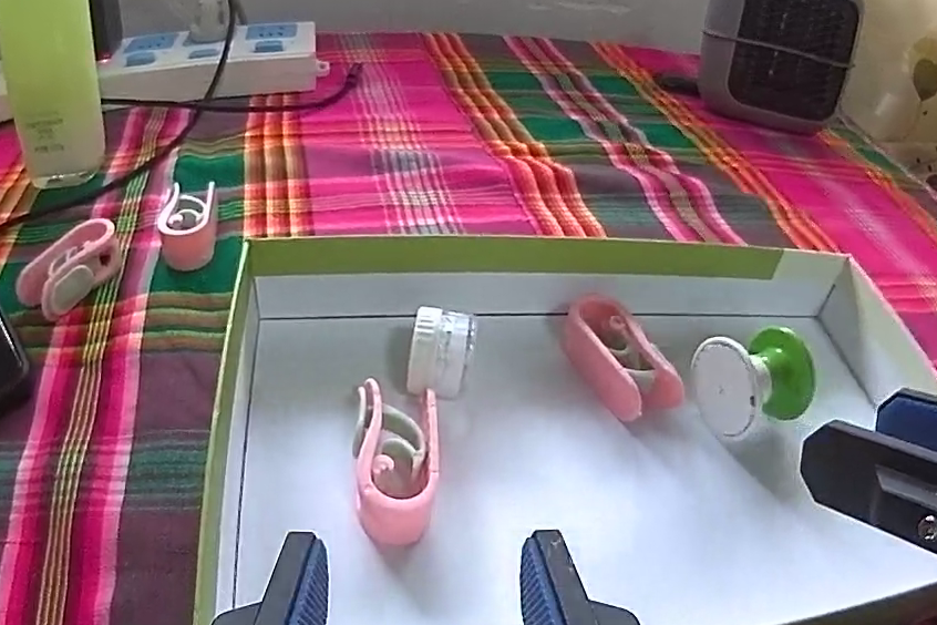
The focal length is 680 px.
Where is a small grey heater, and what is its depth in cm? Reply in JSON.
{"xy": [782, 17], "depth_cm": 36.5}
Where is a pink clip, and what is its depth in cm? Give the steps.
Pixel: (609, 351)
Endpoints: (571, 306), (658, 409)
Apparent size = √((658 − 571)² + (409 − 306)²) = 135 px
Real size ≈ 4.7 cm
Distance from the camera = focal length × real size / apparent size = 680 × 4.7 / 135 = 23.7 cm
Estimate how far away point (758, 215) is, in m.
0.328
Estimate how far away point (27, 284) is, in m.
0.231
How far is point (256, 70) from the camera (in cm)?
37.7
